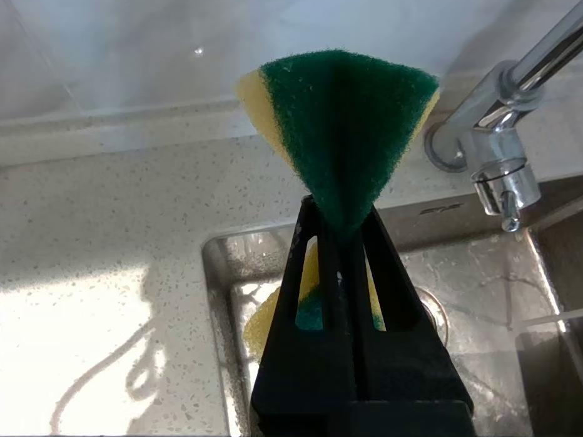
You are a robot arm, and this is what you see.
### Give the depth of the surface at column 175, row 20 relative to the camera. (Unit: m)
approx. 0.259 m

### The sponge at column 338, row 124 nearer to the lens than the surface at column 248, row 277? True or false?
true

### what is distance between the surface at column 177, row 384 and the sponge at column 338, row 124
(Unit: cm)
approx. 28.5 cm

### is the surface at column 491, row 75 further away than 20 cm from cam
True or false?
true

